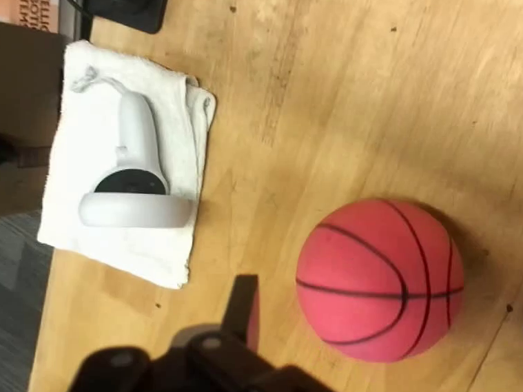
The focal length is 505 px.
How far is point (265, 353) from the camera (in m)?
0.483
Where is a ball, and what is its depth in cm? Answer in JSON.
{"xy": [380, 280], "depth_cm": 31.4}
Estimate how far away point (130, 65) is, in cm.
47.3
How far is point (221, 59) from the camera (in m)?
0.451
